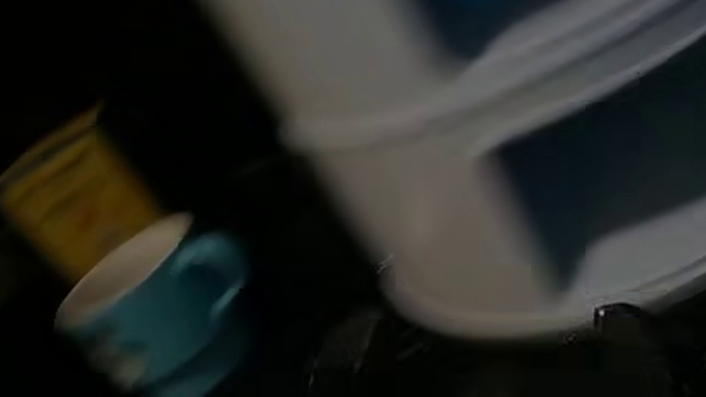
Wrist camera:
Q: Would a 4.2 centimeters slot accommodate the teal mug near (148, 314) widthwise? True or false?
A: False
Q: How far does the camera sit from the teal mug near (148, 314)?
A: I'd estimate 14.1 inches.
